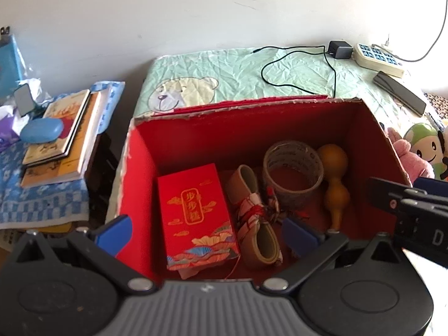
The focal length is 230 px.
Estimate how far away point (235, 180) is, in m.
0.292
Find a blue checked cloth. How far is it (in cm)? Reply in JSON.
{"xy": [13, 207], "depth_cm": 35.9}
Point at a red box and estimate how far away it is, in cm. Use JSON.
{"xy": [228, 135], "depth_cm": 27.9}
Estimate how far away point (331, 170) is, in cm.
27.3
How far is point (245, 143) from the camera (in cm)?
29.1
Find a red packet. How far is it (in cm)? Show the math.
Location: (199, 233)
Edges: (163, 230), (228, 213)
Apparent size = √((228 - 163)² + (230 - 213)²) = 67 px
Real size ≈ 7.9 cm
Distance = focal length × real size / apparent size = 230 × 7.9 / 67 = 27.1 cm
